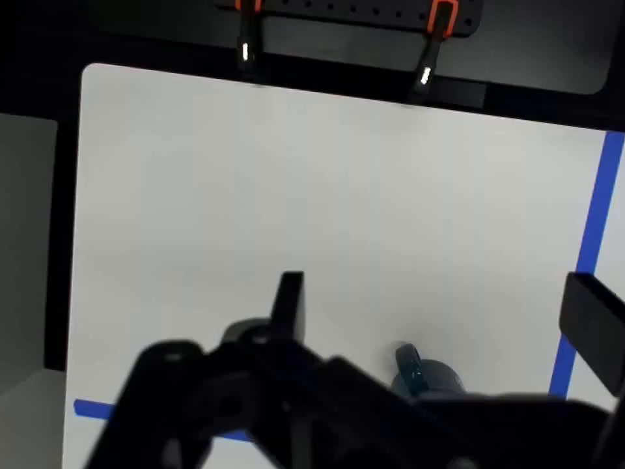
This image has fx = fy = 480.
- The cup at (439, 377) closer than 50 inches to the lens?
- Yes
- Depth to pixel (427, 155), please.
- About 22.5 inches
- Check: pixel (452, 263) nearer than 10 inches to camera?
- No
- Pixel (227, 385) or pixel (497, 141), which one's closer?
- Pixel (227, 385)
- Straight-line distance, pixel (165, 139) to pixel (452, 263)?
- About 15.3 inches
